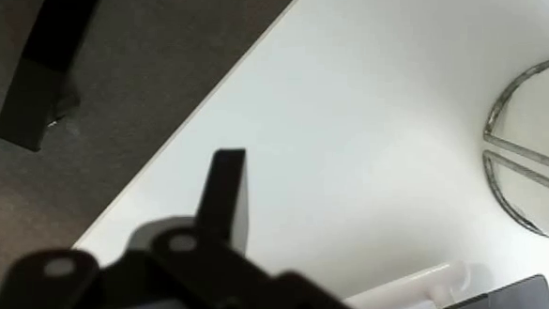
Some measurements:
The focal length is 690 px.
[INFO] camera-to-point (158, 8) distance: 1.20 metres
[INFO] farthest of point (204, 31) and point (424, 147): point (204, 31)
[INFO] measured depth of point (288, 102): 0.46 metres
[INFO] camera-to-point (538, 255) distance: 0.48 metres
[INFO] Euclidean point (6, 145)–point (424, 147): 0.96 metres
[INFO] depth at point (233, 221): 0.13 metres
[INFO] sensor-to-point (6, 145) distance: 1.24 metres
